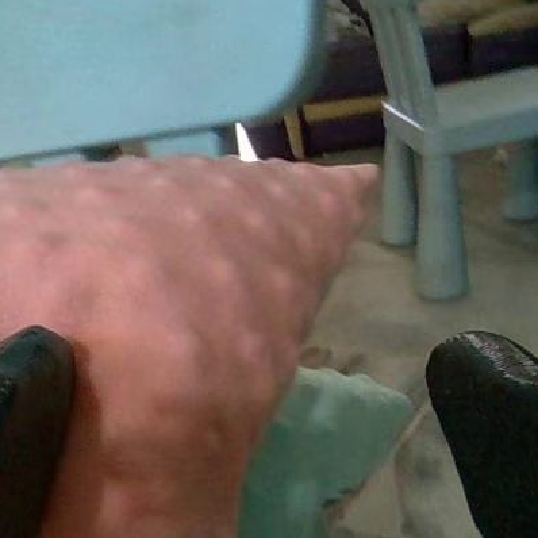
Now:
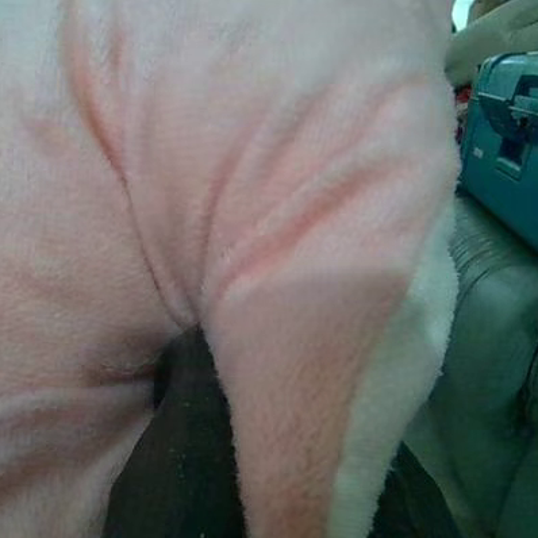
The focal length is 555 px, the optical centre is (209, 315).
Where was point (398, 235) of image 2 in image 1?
moved
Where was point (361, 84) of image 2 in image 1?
out of view
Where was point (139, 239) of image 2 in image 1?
out of view
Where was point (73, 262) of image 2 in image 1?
out of view
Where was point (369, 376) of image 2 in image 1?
moved
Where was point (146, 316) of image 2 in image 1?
out of view
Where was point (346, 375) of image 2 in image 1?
moved
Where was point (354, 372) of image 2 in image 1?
moved
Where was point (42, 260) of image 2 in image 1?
out of view
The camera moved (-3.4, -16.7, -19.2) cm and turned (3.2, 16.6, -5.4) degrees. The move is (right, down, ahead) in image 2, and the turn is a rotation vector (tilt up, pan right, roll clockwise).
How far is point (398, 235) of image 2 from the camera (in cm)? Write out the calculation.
Match in image 1: it moved, so can't triangulate
Estimated depth ≈ 6.8 cm
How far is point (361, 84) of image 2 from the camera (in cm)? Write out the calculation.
Match in image 1: out of view, so can't triangulate
Estimated depth ≈ 7.9 cm
